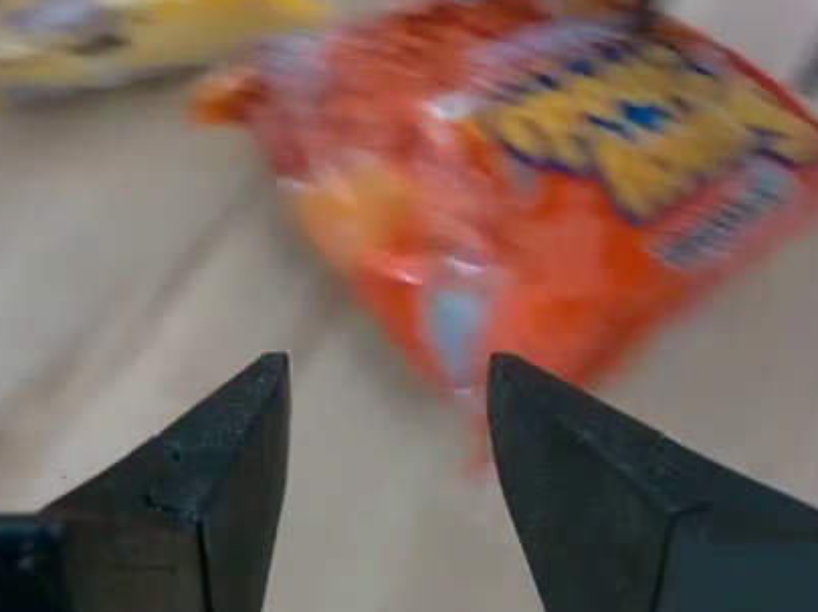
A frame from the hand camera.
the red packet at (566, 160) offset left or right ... Right by 4.9 cm.
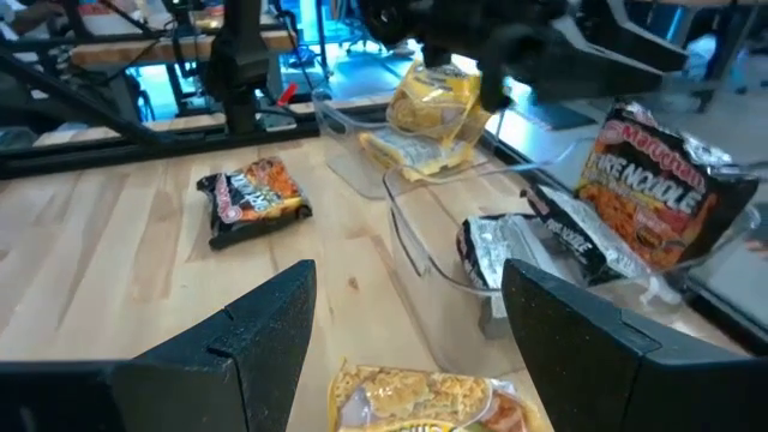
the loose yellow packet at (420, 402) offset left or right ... Right by 1.5 cm.
